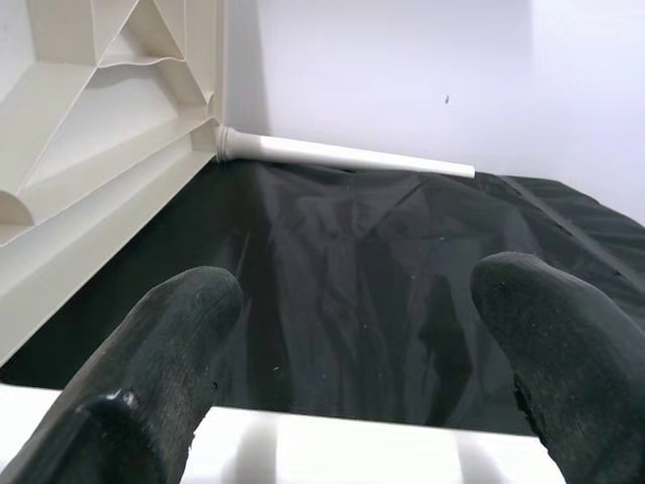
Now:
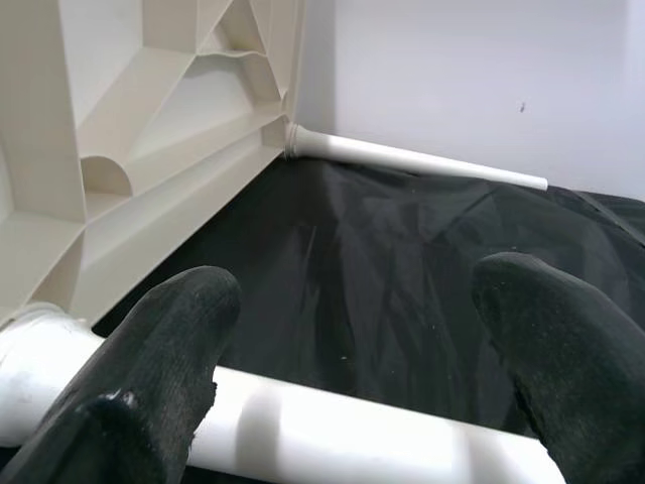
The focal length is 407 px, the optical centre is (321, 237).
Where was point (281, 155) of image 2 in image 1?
[214, 159]
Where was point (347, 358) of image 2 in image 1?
[279, 367]
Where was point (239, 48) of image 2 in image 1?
[153, 54]
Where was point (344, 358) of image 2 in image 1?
[277, 368]
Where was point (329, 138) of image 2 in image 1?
[261, 140]
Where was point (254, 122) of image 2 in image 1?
[180, 128]
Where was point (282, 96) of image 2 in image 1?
[208, 100]
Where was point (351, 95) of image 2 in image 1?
[280, 94]
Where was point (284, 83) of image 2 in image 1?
[209, 86]
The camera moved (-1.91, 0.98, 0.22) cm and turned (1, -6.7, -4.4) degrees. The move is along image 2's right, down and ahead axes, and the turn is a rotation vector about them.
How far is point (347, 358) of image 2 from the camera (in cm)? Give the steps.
In image 1: (279, 367)
Lens distortion: small
Corrected for the turn = (279, 367) rotated by (-1, 6.7, 4.4) degrees = (316, 372)
Shift in x = 316 - 347 = -31 px
Pixels from centre = 316 - 321 = -5 px
Depth = (focal length * move right - pixels from centre * move ahead) / shift = (407 * (-1.91) - (-5) * 0.22) / (-31) = (-777.37 - (-1.1)) / (-31) = -776.27 / (-31) = 25.0 cm
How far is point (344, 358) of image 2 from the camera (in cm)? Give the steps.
In image 1: (277, 368)
Lens distortion: small
Corrected for the turn = (277, 368) rotated by (-1, 6.7, 4.4) degrees = (314, 373)
Shift in x = 314 - 344 = -30 px
Pixels from centre = 314 - 321 = -7 px
Depth = (focal length * move right - pixels from centre * move ahead) / shift = (407 * (-1.91) - (-7) * 0.22) / (-30) = (-777.37 - (-1.54)) / (-30) = -775.83 / (-30) = 25.9 cm
